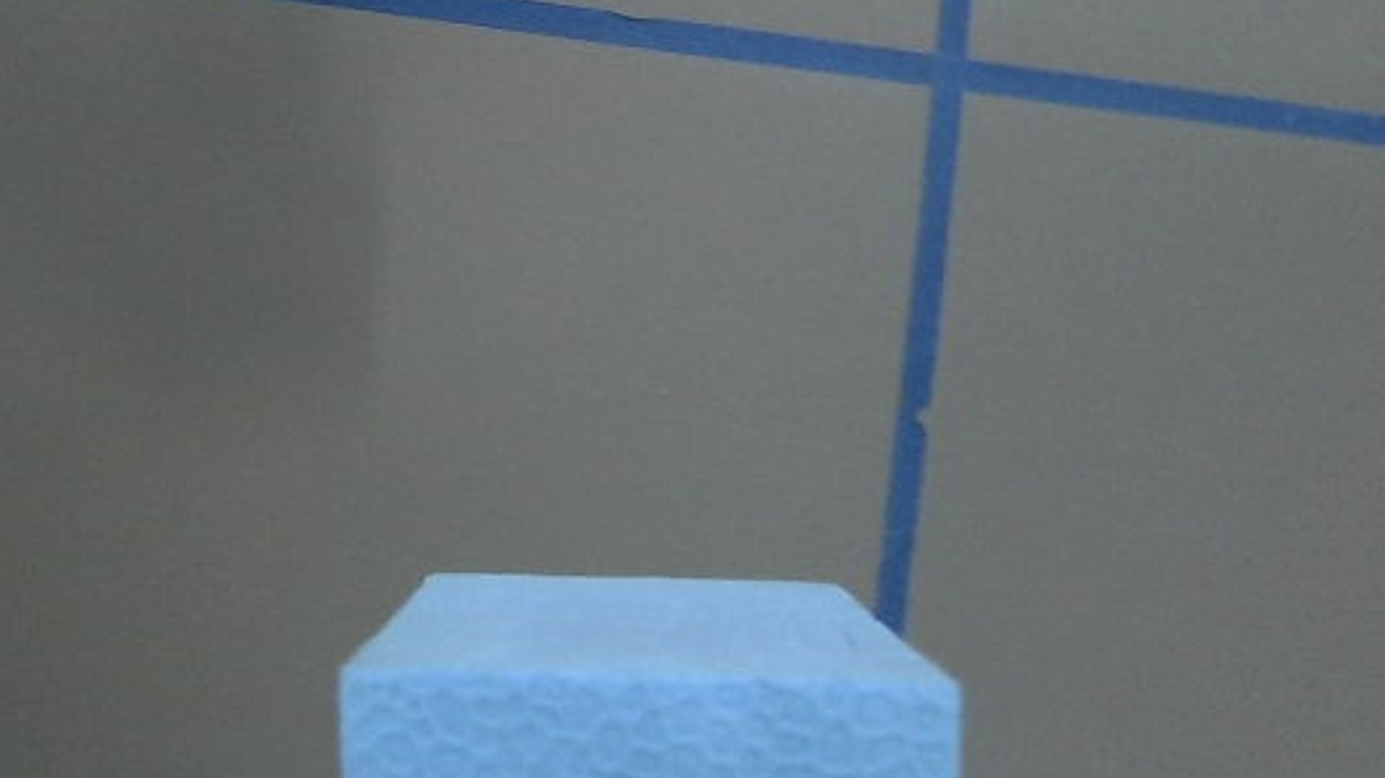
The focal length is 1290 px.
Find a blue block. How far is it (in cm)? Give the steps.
Position in the image: (558, 739)
Edges: (342, 737), (957, 737)
Size in the image = 957 - 342 = 615 px
Physical size: about 6.2 cm
Depth = focal length * physical size / size in the image = 1290 * 6.2 / 615 = 13.0 cm
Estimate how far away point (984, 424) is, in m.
0.380
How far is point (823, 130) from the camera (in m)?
0.380
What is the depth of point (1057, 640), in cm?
38.0
